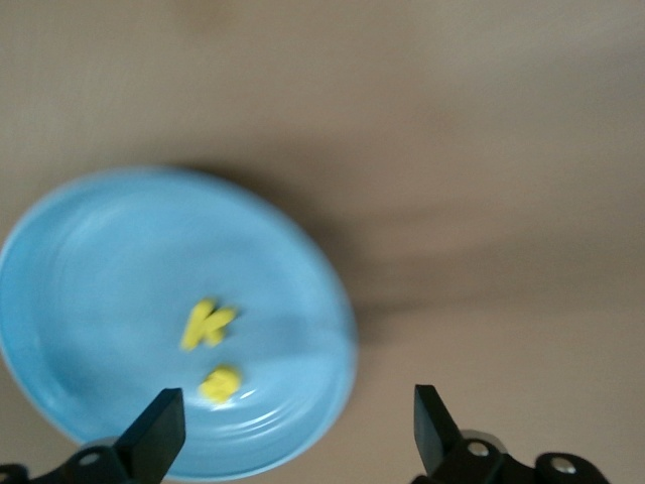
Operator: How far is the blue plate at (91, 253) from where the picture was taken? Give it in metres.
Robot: 0.214
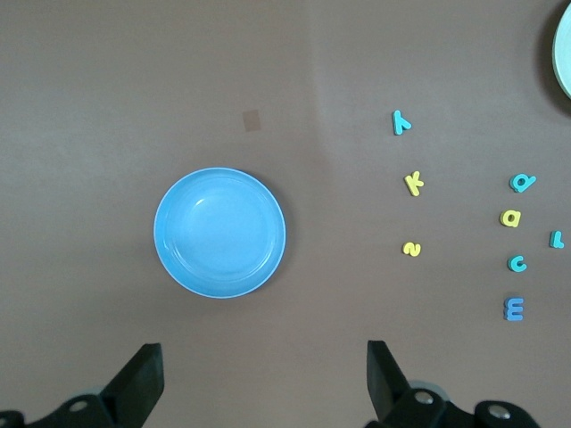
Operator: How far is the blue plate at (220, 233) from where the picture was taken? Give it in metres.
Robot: 0.533
